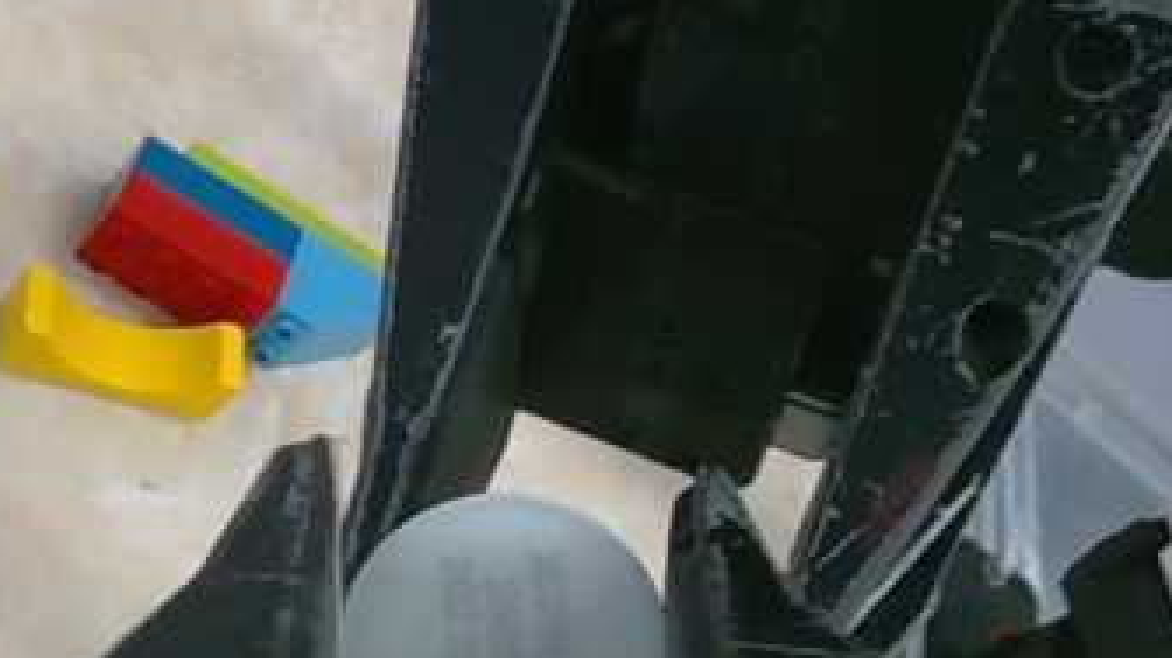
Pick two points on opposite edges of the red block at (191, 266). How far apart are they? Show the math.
True size ≈ 6.4 cm
Opposite edges: (103, 213), (268, 312)
Size in the image = √((268 - 103)² + (312 - 213)²) = 192 px
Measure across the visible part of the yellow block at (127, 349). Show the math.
True size ≈ 7.9 cm
Opposite edges: (2, 311), (239, 384)
Size in the image = √((239 - 2)² + (384 - 311)²) = 248 px
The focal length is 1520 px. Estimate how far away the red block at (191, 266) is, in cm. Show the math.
Distance = focal length × true size / size in the image = 1520 × 6.4 / 192 = 50.7 cm
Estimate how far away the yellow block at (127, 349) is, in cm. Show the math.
Distance = focal length × true size / size in the image = 1520 × 7.9 / 248 = 48.4 cm
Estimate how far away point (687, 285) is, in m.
0.210
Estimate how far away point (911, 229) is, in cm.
19.5
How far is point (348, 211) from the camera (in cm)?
61.1
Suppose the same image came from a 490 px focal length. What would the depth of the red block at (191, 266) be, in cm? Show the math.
Distance = focal length × true size / size in the image = 490 × 6.4 / 192 = 16.3 cm
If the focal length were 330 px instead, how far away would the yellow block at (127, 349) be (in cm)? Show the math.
Distance = focal length × true size / size in the image = 330 × 7.9 / 248 = 10.5 cm
